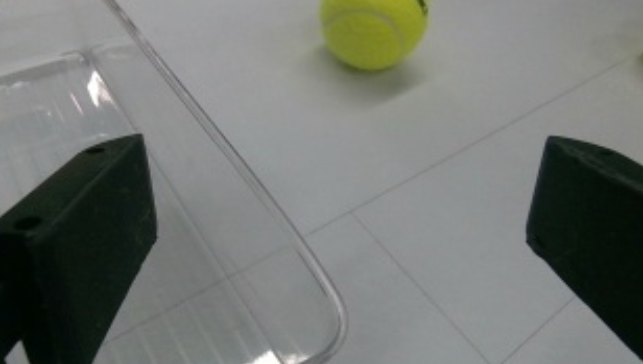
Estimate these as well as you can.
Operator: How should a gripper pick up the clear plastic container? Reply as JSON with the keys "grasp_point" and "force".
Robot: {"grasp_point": "pinch one of the side walls at the rim", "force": "gentle, so the thin plastic does not crack or bend"}
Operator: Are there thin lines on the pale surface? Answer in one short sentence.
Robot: Yes, thin straight lines run across the pale surface.
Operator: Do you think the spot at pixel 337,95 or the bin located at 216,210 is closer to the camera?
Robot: The bin located at 216,210.
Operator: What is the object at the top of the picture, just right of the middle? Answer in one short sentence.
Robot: It is a yellow-green tennis ball.
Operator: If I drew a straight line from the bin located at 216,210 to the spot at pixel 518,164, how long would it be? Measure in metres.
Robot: It comes to 0.165 m.
